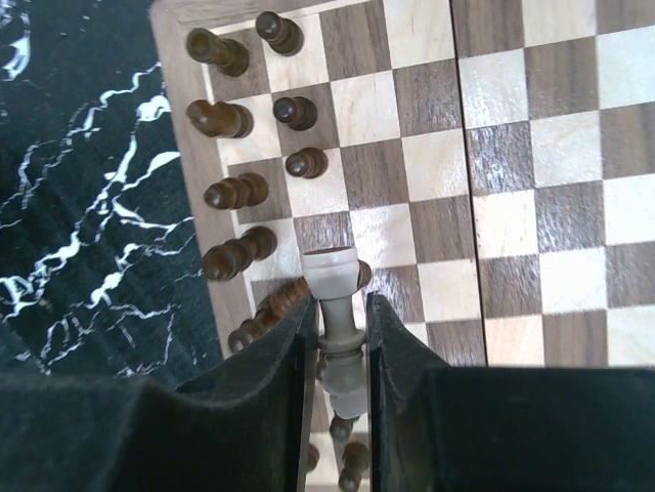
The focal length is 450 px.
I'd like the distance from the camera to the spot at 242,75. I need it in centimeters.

Approximately 21.9 centimetres.

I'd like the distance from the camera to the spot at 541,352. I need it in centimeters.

Approximately 21.0 centimetres.

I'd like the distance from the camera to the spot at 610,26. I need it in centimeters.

Approximately 17.6 centimetres.

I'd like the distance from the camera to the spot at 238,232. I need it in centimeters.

Approximately 23.7 centimetres.

